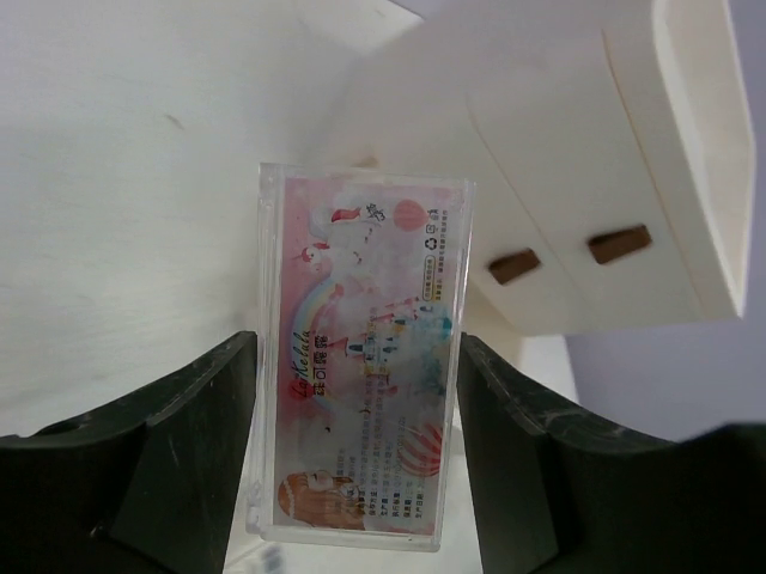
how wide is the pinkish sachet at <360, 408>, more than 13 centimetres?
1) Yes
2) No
2) No
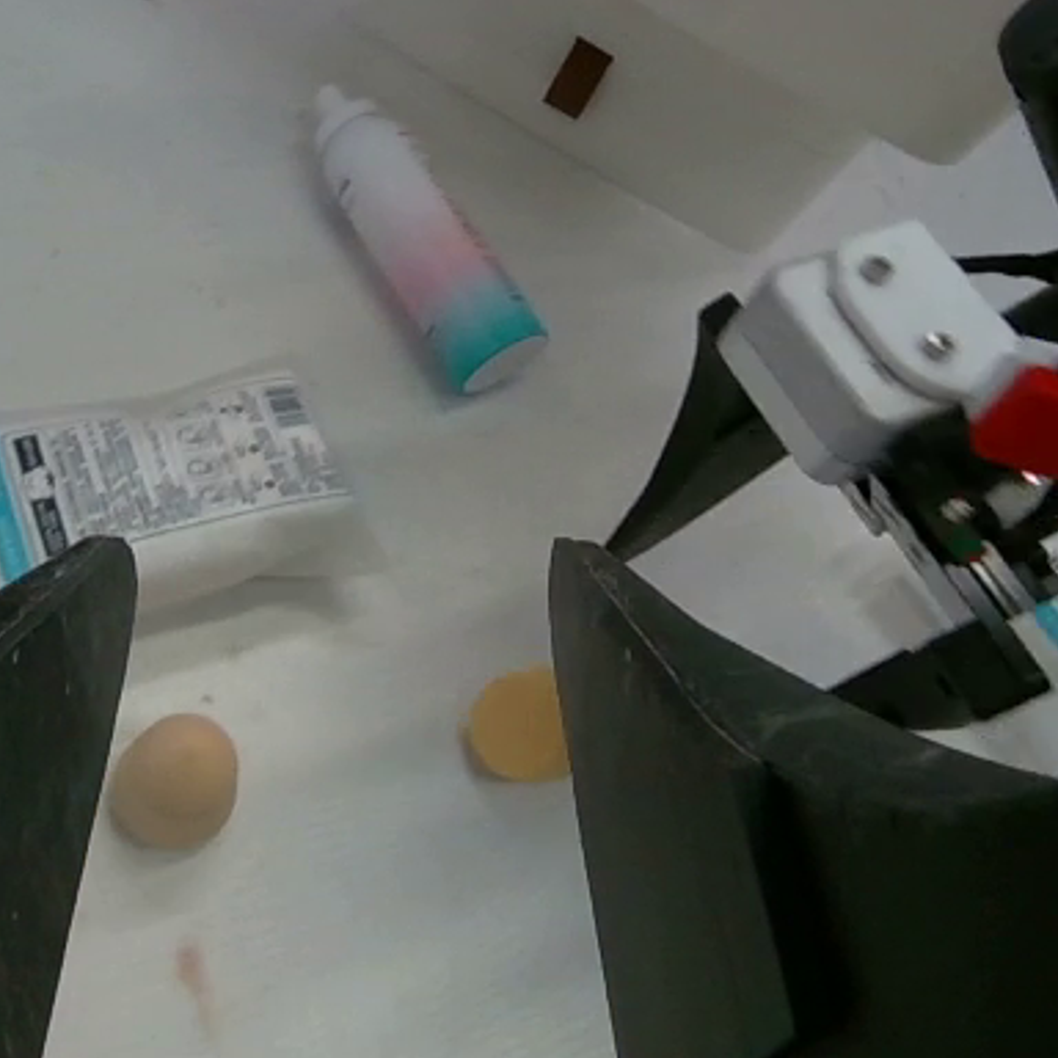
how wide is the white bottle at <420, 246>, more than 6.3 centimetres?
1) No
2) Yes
1) No
